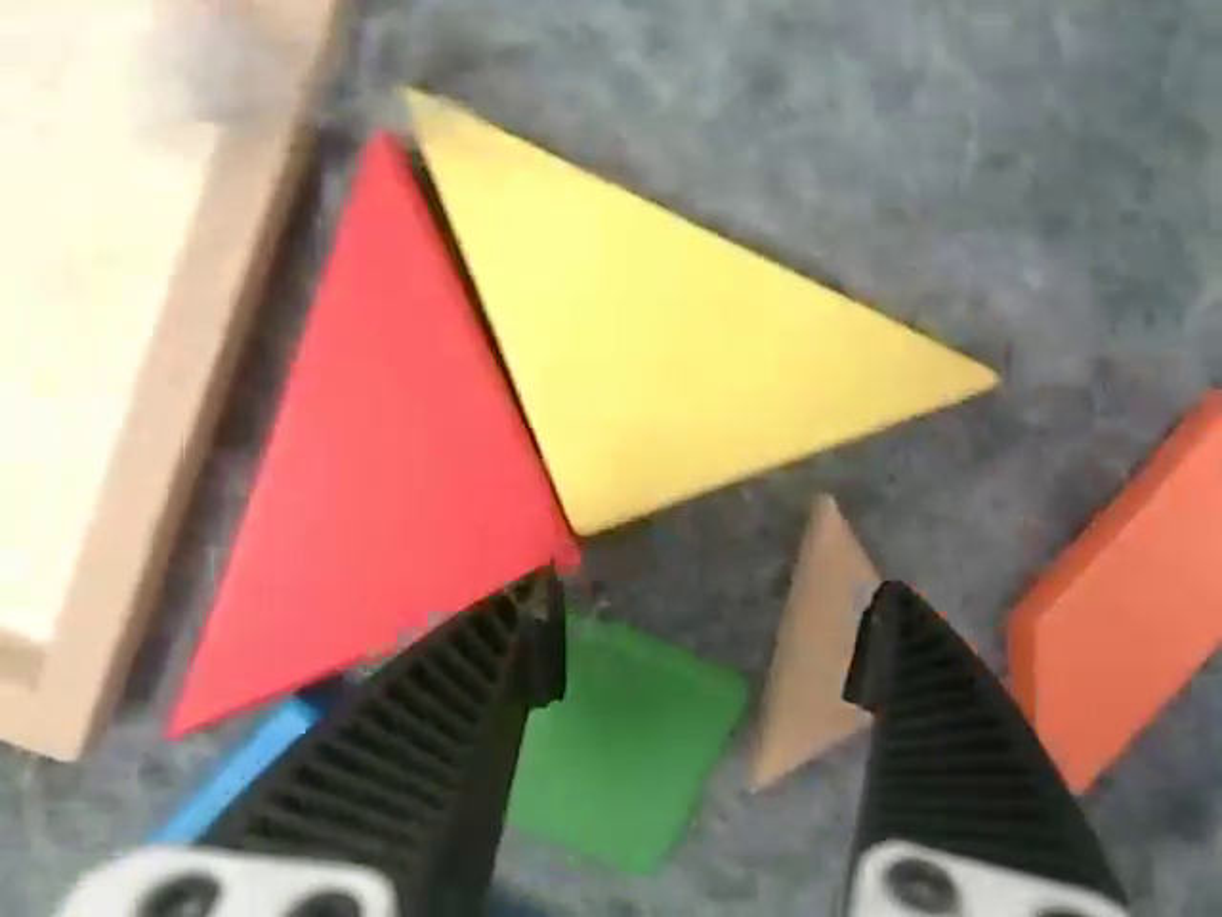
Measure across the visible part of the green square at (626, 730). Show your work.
Actual size ≈ 3.6 cm
Edge pixels: (576, 852), (664, 642)
Size in the image = √((664 − 576)² + (852 − 642)²) = 228 px
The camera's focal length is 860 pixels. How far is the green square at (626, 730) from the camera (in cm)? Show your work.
Depth = focal length × actual size / size in the image = 860 × 3.6 / 228 = 13.6 cm
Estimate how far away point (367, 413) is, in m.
0.13
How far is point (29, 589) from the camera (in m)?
0.14
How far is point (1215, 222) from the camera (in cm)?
13.7
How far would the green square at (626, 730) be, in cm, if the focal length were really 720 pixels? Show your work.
Depth = focal length × actual size / size in the image = 720 × 3.6 / 228 = 11.4 cm
